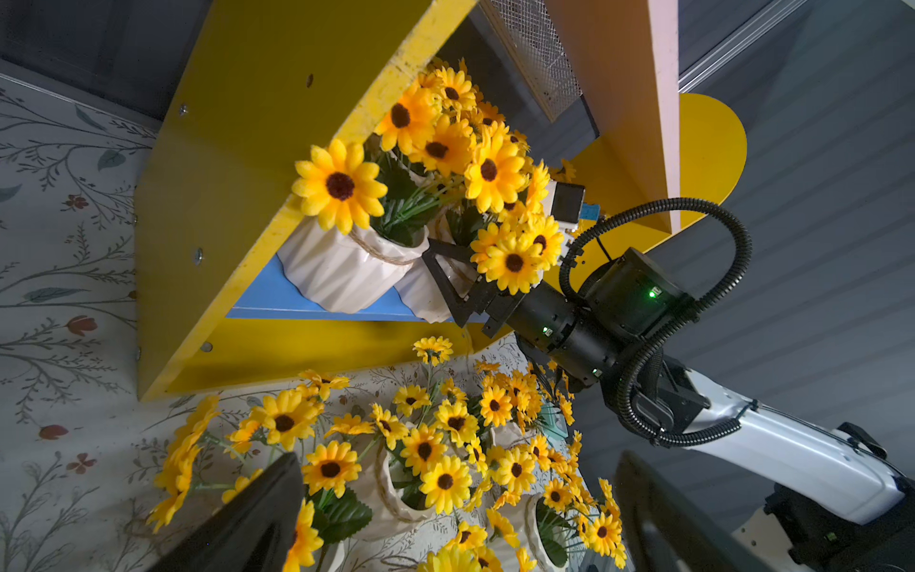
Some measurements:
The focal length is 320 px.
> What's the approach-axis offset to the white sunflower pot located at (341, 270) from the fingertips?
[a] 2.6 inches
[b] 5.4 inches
[b] 5.4 inches
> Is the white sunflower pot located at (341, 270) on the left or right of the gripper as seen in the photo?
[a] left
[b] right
[a] left
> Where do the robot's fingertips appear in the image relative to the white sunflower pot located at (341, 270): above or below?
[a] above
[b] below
[b] below
